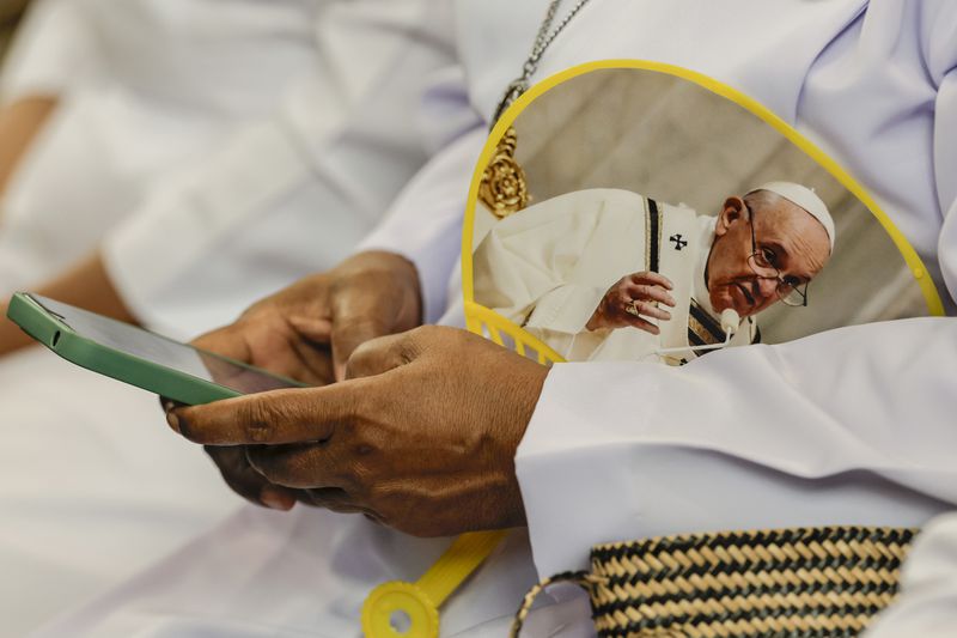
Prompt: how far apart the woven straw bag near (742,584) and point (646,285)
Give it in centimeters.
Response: Roughly 18.4 cm in a straight line.

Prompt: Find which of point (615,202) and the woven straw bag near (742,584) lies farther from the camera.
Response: Point (615,202).

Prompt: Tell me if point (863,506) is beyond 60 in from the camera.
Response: No.

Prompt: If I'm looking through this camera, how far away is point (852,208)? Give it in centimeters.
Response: 84.5 cm, roughly.

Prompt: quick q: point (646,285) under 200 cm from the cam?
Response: Yes.

